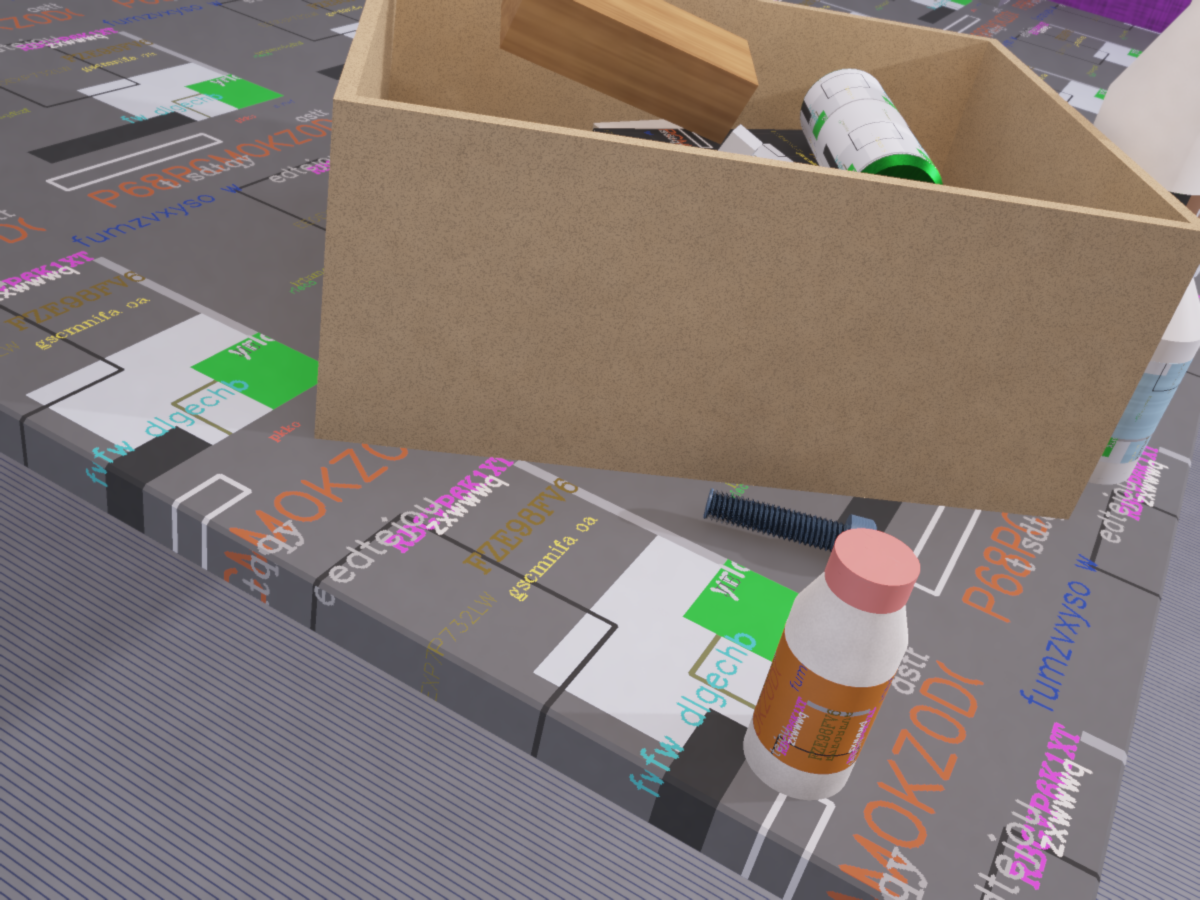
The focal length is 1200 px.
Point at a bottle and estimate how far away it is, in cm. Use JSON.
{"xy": [833, 667], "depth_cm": 41.5}
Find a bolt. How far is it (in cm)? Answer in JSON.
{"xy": [781, 520], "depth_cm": 57.0}
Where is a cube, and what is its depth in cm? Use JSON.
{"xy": [741, 142], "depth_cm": 68.3}
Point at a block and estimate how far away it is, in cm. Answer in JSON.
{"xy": [638, 56], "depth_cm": 68.4}
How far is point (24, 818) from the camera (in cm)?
112.0
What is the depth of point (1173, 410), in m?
0.78
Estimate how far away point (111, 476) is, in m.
0.54
